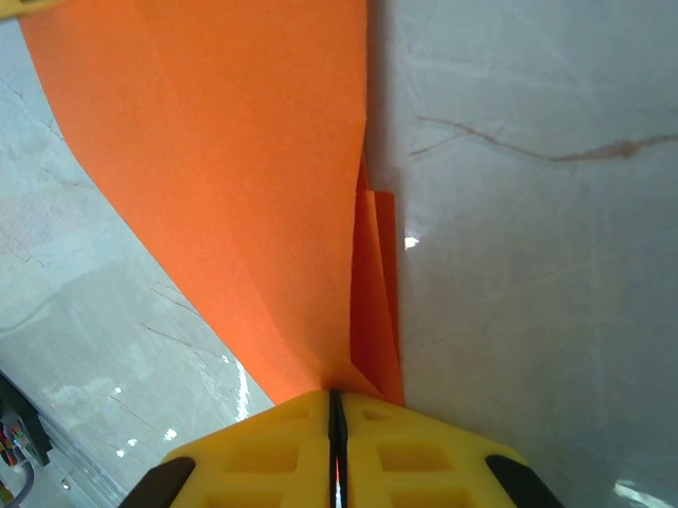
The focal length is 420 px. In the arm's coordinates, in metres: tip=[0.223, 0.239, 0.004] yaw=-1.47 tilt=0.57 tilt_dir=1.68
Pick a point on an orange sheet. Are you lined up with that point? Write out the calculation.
Orange sheet: pixel (213, 116)
Spot straight below the gripper: (342, 410)
Error right in the image ≈ -0.026 m
Error up in the image ≈ 0.062 m
Image right, in the arm's axes = (cos(yaw), sin(yaw)) = (cos(-1.47), sin(-1.47)) = (0.101, -0.995)
Image up, in the arm's axes = (-sin(yaw), cos(yaw)) = (0.995, 0.101)
Move = error right × image right + error up × image up = -0.026 × (0.101, -0.995) + 0.062 × (0.995, 0.101) = (0.059, 0.032) m
Goal = tip + move = (0.223, 0.239) + (0.059, 0.032) = (0.282, 0.271) m
Length of the move = √(0.059² + 0.032²) = 0.067 m
Lined up (within 0.02 m)? 0.067 ≥ 0.02, so no
